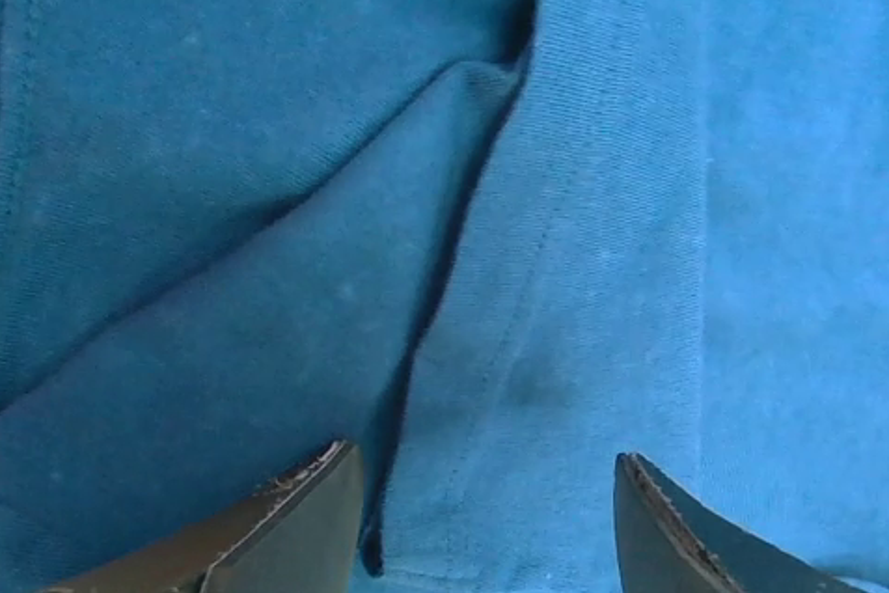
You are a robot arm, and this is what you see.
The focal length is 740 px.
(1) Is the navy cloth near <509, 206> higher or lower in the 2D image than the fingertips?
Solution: higher
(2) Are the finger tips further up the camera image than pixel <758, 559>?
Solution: yes
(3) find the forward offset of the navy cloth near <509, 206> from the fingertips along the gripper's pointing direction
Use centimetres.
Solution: ~3.5 centimetres
